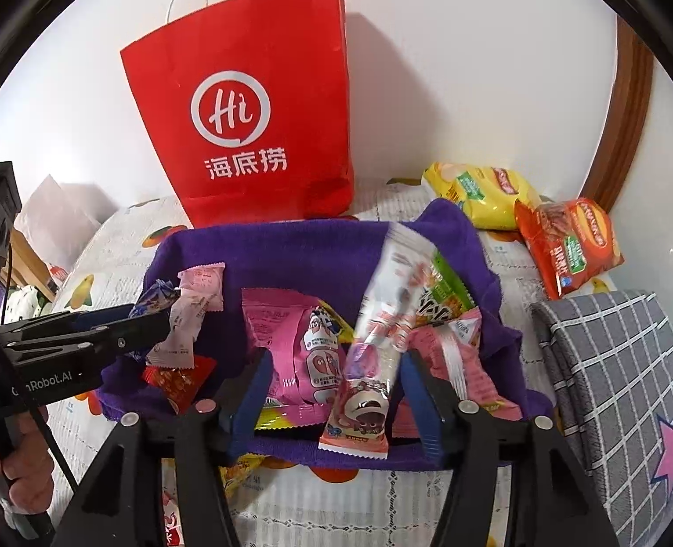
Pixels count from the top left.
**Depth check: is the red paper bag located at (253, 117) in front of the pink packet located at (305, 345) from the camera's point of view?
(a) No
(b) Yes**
a

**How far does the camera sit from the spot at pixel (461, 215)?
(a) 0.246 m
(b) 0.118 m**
a

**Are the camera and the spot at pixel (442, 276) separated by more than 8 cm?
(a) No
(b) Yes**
b

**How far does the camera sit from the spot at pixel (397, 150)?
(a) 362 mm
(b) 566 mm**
a

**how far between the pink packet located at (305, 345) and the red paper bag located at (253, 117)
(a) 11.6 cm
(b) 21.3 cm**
b

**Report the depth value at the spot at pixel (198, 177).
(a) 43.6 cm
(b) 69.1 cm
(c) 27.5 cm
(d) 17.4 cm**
c

